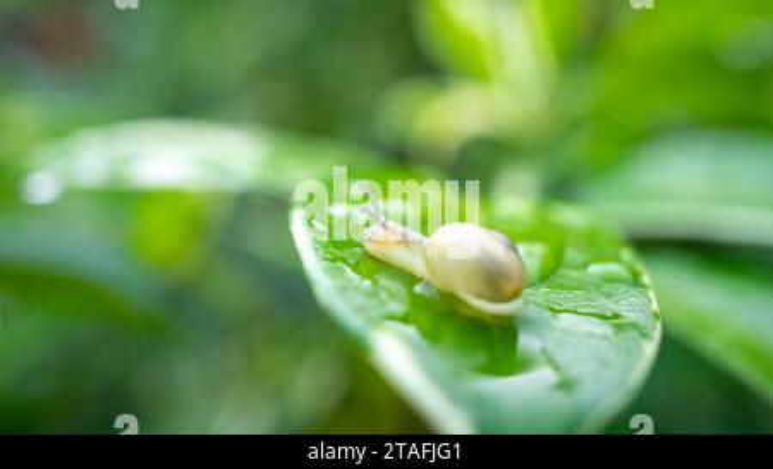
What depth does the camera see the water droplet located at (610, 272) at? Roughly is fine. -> 0.18 m
